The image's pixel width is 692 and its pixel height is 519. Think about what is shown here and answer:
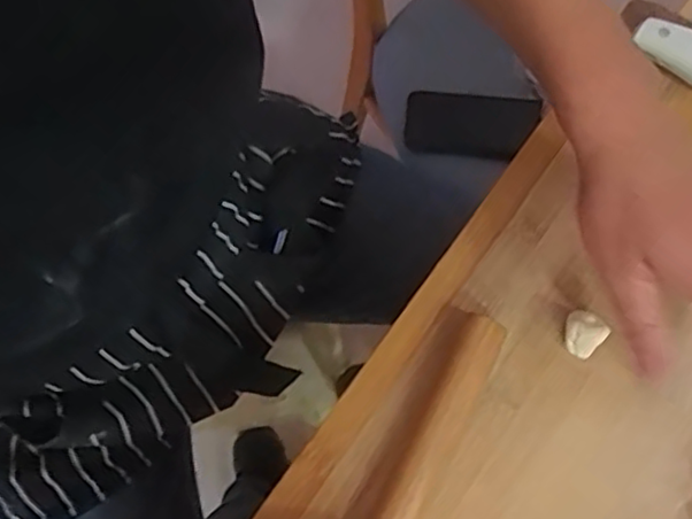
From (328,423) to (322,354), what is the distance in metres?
0.533

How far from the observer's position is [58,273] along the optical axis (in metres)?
0.385

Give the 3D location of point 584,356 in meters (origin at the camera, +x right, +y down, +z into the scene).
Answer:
(0.136, 0.055, 0.419)

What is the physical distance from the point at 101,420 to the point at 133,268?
6.95 inches

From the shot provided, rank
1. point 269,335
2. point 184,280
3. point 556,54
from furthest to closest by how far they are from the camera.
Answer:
point 269,335 → point 184,280 → point 556,54

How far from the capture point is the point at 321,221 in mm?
622

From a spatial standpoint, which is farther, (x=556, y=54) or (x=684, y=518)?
(x=684, y=518)

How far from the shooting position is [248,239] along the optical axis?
57.7 centimetres

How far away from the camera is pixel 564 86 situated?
0.344 m

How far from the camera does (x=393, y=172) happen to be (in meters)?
0.657

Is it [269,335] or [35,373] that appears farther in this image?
[269,335]

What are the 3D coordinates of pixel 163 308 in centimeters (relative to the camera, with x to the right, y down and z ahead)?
(-12.0, 3.2, 48.6)

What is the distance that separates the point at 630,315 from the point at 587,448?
0.321ft

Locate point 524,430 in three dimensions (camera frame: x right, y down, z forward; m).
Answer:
(0.100, 0.095, 0.412)

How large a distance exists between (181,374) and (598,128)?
372 millimetres

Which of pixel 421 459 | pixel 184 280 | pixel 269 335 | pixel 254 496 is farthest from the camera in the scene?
pixel 254 496

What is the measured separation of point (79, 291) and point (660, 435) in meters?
0.329

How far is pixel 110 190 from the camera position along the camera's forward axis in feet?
1.248

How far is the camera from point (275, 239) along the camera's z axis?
0.569 meters

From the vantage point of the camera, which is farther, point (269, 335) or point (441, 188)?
point (441, 188)

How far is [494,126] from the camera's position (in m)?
0.795

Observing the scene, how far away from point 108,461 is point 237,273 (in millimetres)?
180

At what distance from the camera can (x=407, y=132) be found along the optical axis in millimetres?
812
